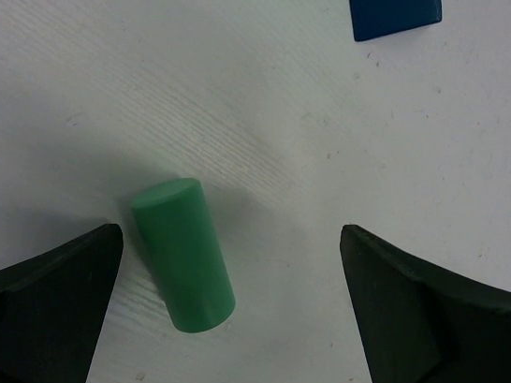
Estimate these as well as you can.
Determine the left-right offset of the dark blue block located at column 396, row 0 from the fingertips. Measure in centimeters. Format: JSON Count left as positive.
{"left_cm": -8}

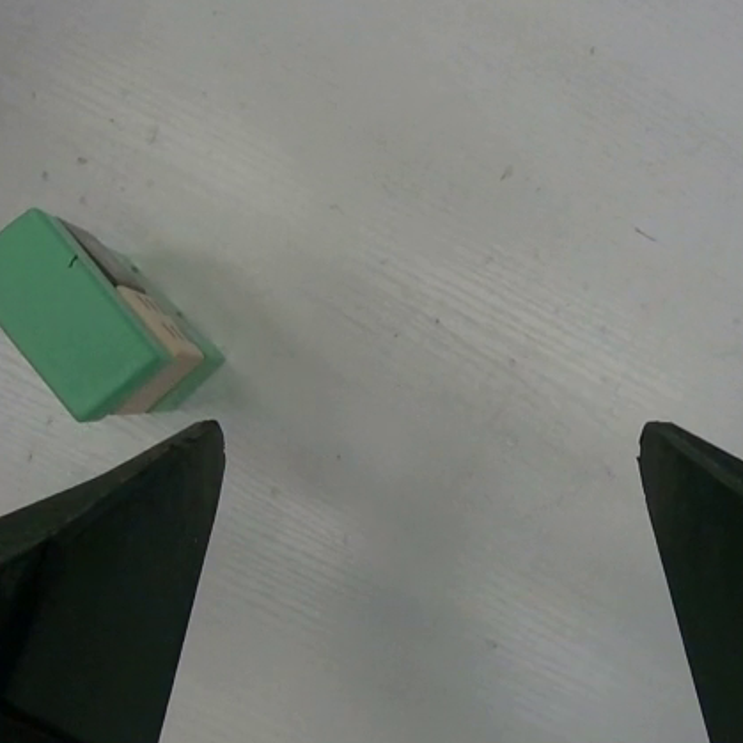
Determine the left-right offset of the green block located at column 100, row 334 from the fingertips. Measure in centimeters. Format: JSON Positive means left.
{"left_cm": 10}

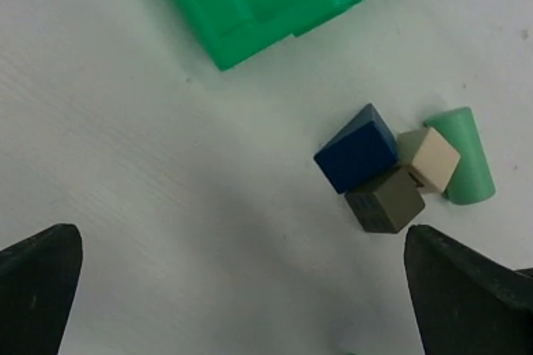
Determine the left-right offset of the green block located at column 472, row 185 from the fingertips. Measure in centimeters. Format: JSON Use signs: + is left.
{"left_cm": -14}

